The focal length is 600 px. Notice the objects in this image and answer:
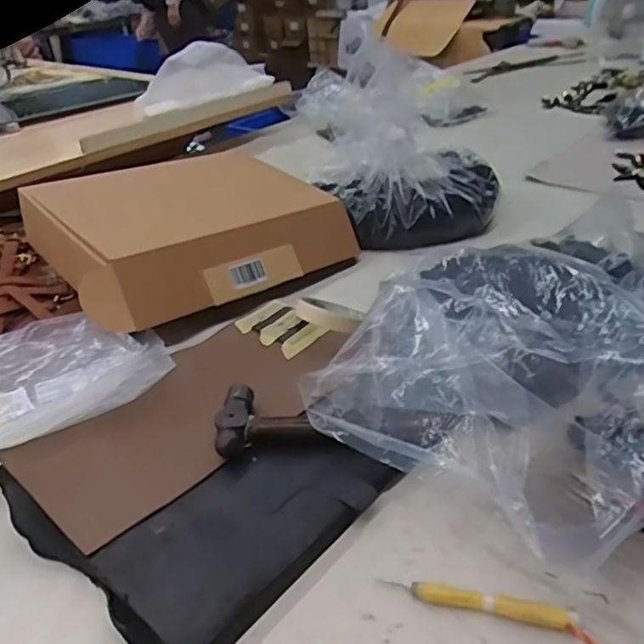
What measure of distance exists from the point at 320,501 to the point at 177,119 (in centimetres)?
109.0

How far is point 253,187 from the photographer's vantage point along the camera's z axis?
2.914ft

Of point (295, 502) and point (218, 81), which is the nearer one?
point (295, 502)

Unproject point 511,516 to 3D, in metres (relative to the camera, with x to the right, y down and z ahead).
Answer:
(0.133, 0.136, 0.422)

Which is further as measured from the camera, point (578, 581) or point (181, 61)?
point (181, 61)

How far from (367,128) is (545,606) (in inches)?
31.93

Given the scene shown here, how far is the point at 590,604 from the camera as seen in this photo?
0.407 metres

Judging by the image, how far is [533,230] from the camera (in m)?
1.176

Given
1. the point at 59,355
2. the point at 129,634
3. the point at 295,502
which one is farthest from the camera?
the point at 59,355

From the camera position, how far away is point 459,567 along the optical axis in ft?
1.420

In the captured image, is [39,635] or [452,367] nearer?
[39,635]

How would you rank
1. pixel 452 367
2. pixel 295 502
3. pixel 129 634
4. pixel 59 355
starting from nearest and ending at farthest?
pixel 129 634 → pixel 295 502 → pixel 452 367 → pixel 59 355

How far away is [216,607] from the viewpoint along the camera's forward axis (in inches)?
15.45

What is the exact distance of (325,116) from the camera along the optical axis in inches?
65.22

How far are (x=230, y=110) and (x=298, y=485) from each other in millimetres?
1150

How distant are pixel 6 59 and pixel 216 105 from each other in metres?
0.679

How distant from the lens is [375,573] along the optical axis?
0.427 meters

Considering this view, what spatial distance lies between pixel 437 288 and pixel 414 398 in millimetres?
185

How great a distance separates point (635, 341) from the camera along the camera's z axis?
1.552 feet

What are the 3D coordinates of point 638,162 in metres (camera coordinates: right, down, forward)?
(0.701, -0.353, 1.335)

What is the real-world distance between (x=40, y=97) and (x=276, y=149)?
0.727 metres

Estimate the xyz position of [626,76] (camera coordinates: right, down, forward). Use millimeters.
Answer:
(1183, -952, 2339)

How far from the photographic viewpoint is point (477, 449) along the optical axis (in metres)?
0.460
